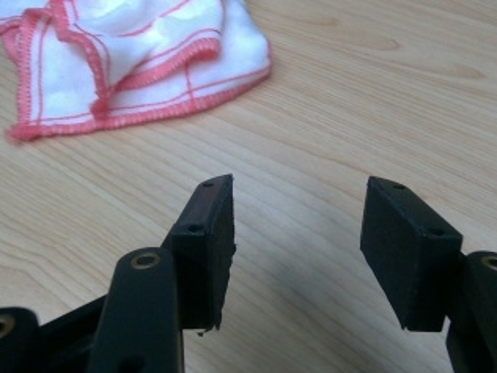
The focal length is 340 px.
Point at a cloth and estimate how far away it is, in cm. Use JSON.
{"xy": [121, 59], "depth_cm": 17.0}
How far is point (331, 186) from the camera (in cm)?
15.7
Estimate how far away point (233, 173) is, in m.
0.161
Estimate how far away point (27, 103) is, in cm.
17.8
